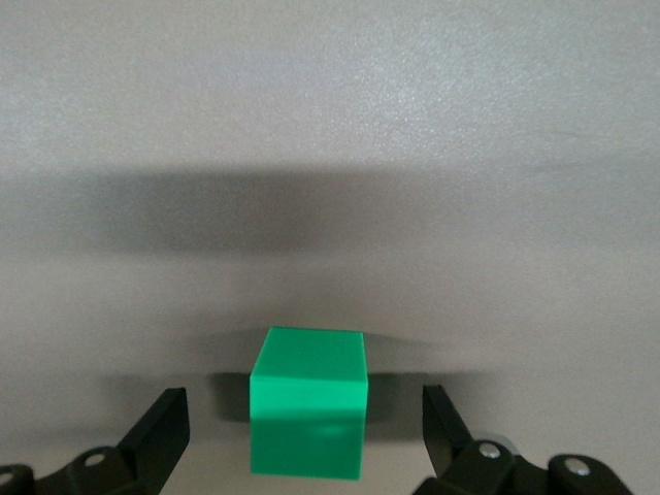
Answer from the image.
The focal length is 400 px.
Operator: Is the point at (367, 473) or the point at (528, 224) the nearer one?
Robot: The point at (528, 224).
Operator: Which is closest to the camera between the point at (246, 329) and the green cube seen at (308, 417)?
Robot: The green cube seen at (308, 417).
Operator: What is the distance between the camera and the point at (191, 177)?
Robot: 0.135 m.
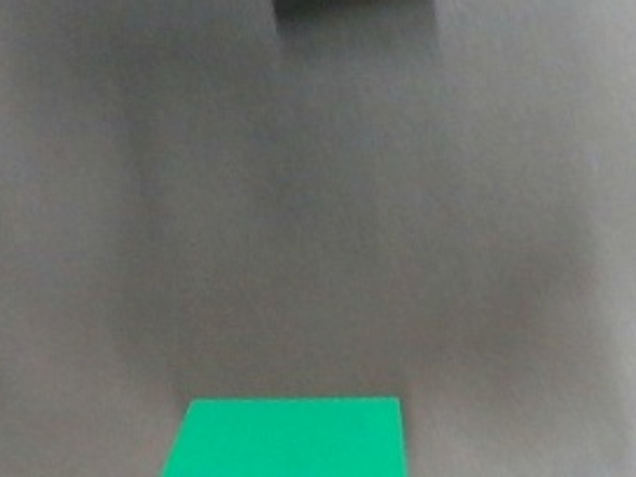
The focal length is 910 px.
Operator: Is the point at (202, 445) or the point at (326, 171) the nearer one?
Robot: The point at (202, 445).
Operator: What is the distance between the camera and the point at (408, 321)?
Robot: 0.195 m.
